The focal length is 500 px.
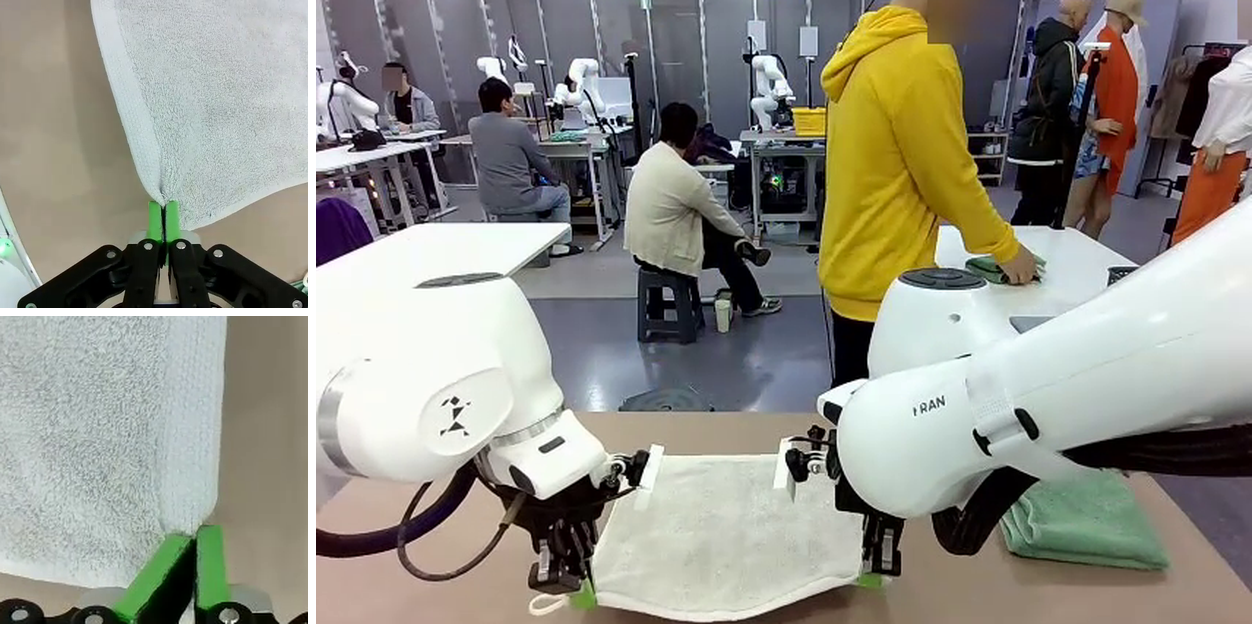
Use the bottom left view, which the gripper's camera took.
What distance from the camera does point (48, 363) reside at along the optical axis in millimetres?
181

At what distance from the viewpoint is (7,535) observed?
20.4 centimetres

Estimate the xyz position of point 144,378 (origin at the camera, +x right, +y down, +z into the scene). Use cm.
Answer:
(-0.3, -3.3, 17.7)

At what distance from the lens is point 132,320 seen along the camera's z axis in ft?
0.56

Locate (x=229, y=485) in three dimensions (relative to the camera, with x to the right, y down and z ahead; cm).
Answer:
(3.2, 0.7, 21.2)

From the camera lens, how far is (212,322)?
168 millimetres

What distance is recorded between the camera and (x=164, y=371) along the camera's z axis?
0.575 feet

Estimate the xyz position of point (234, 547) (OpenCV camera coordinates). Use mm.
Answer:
(36, 35, 221)

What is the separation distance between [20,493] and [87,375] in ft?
0.18

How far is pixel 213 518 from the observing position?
21.7cm

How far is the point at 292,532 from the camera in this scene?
0.22 metres

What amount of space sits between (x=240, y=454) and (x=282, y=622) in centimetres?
9.2

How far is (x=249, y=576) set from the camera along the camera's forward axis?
22.6 cm

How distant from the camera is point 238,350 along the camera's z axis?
194mm

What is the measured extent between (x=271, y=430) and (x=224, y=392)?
2.6 centimetres
